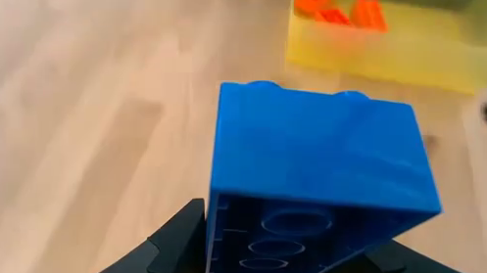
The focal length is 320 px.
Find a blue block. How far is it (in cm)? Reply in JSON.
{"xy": [322, 183], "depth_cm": 4.9}
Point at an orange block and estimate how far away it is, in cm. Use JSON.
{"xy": [367, 18], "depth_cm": 41.1}
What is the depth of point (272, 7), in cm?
44.1
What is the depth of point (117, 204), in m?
0.286
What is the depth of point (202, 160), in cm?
31.2
